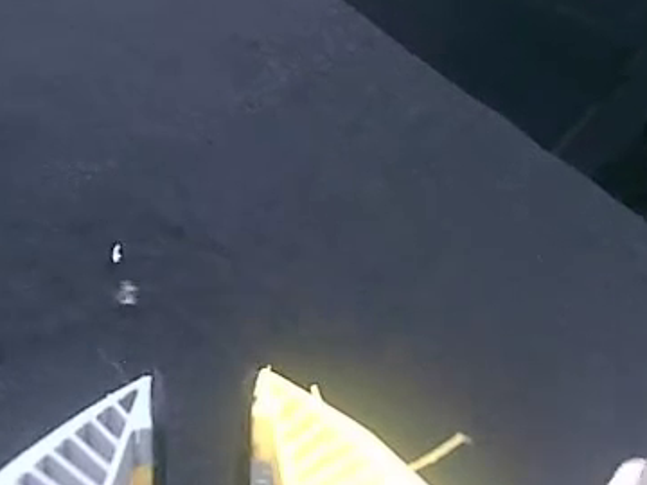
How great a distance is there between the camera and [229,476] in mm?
230

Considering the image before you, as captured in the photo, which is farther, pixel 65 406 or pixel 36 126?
pixel 36 126

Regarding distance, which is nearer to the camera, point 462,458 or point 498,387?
point 462,458

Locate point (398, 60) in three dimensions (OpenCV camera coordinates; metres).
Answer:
(0.040, -0.099, 0.451)

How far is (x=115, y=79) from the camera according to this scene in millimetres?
332

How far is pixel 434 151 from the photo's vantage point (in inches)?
15.85

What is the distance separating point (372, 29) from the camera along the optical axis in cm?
46.3

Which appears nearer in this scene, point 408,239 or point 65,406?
point 65,406

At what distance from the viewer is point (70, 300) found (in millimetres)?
247

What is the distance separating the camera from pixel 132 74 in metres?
0.34

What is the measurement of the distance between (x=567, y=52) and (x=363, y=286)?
0.44 metres

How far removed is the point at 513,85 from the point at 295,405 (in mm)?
627

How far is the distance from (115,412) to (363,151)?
26.8cm

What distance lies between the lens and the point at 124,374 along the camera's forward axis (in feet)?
0.78

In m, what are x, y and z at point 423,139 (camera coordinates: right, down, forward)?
(0.048, -0.050, 0.406)

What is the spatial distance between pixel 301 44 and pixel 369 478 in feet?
1.11

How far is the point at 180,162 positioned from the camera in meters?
0.32

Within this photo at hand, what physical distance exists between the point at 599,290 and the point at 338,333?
0.15 meters

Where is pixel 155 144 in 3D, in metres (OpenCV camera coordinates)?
(-0.066, -0.038, 0.316)

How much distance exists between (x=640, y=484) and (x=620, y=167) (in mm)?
594

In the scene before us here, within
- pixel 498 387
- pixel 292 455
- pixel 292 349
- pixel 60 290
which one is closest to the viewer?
pixel 292 455

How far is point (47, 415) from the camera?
0.715 feet

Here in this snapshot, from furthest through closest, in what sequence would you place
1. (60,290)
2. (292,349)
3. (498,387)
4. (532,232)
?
(532,232)
(498,387)
(292,349)
(60,290)
